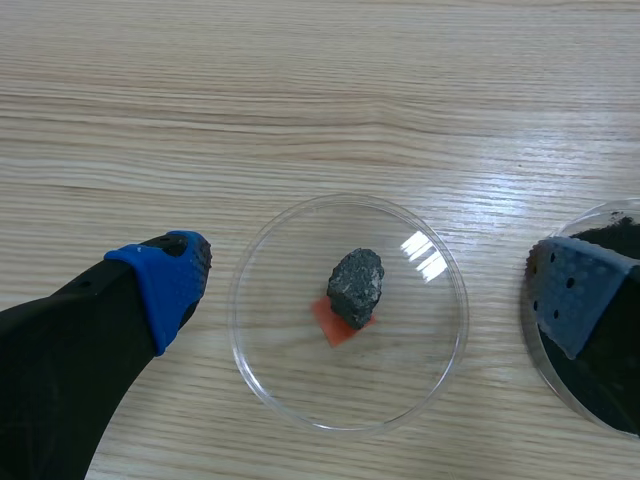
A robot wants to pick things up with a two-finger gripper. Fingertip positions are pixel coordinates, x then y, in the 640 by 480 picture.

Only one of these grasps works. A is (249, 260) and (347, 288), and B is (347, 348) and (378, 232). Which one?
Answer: B

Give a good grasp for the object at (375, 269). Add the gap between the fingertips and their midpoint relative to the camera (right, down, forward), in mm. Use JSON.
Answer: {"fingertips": [[304, 274], [405, 304]], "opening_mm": 43, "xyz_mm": [13, 17, 161]}

